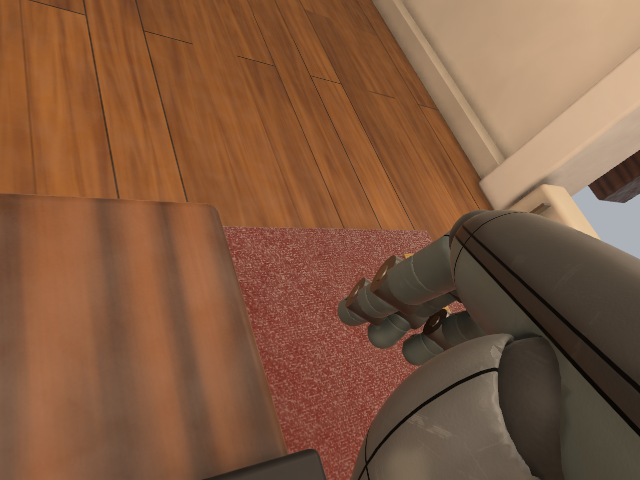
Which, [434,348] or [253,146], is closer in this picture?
[434,348]

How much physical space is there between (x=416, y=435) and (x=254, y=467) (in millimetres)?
193

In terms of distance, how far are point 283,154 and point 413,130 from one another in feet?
2.153

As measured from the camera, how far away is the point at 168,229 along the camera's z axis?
0.322m

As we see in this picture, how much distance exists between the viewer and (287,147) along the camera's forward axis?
1203mm

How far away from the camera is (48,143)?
0.836 meters

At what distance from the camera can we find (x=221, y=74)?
1228 mm

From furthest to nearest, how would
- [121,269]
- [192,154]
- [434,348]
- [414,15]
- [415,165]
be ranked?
1. [414,15]
2. [415,165]
3. [192,154]
4. [121,269]
5. [434,348]

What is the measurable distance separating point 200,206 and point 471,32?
5.933ft

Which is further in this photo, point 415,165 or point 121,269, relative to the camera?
point 415,165

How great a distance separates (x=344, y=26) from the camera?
1837 mm

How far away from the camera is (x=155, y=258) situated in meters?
0.304

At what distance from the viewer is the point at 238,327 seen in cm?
30.8

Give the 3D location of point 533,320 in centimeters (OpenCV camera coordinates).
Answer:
(4.0, 1.5, 8.7)

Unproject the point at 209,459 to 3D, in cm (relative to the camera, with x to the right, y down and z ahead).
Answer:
(-6.1, 12.0, 25.3)

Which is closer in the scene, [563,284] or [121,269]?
[563,284]

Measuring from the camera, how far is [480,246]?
0.385 feet

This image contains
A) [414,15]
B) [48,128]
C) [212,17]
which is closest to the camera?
[48,128]

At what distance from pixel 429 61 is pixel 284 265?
4.394 feet

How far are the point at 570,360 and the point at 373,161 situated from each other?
1.343m

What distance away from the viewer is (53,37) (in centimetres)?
98.6

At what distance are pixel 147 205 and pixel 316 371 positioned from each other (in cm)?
59.8

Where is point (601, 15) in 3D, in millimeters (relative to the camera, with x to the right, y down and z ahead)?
(884, -705, 1449)
